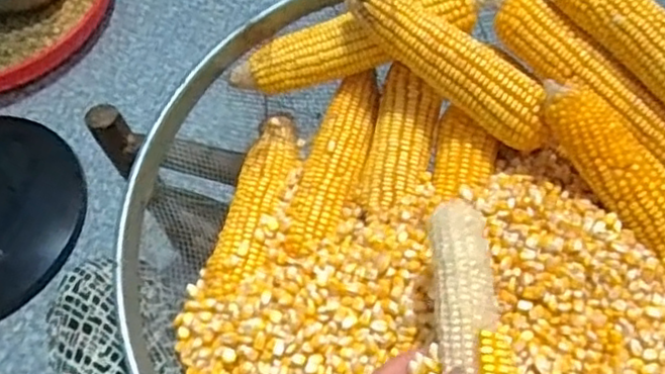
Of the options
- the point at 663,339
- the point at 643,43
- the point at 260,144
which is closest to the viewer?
the point at 663,339

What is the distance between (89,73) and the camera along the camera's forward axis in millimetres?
1119

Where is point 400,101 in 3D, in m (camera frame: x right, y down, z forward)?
(0.062, -0.077, 0.579)

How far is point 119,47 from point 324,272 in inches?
31.22

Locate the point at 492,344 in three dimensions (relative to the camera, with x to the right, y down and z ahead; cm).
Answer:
(8.8, 8.6, 35.1)

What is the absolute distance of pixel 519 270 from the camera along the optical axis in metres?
0.470

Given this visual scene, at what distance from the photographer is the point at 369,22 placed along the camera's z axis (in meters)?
0.535

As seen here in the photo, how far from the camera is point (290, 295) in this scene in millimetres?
499

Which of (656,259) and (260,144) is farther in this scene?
(260,144)

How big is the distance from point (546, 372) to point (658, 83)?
0.243 meters

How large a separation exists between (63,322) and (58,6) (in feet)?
2.655

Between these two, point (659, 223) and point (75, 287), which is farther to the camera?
point (75, 287)

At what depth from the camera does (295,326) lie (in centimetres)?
48.1

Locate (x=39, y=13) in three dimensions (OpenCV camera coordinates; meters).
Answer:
(-0.501, -0.298, 1.154)

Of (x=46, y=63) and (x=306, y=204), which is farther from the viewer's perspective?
(x=46, y=63)

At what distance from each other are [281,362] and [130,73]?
0.778 metres

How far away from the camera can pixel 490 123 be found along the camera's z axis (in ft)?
1.740

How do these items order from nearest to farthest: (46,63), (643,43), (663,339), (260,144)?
(663,339), (643,43), (260,144), (46,63)

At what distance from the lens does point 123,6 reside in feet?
3.886

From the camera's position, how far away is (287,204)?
0.557 metres

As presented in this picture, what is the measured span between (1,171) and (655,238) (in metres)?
1.147

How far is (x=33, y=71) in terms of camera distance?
1.109 meters

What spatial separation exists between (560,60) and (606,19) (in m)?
0.050
